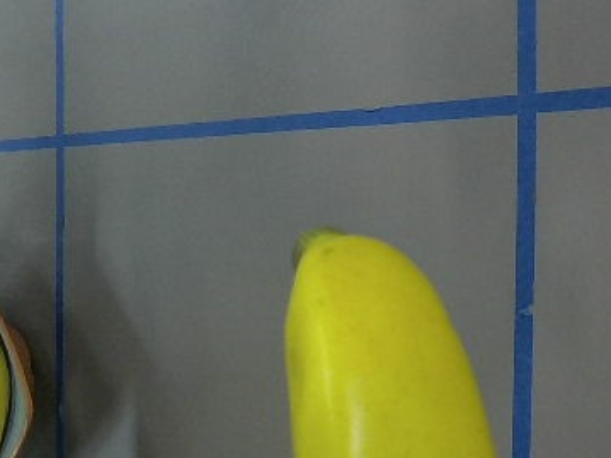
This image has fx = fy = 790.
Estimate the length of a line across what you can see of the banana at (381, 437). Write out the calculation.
Physical span ~ 3.8 cm
Opposite edges: (293, 445), (488, 428)
Span in pixels = sqrt((488 - 293)**2 + (445 - 428)**2) = 196 px
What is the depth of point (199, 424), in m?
0.54
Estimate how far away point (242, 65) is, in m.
0.51
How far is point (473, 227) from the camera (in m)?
0.42
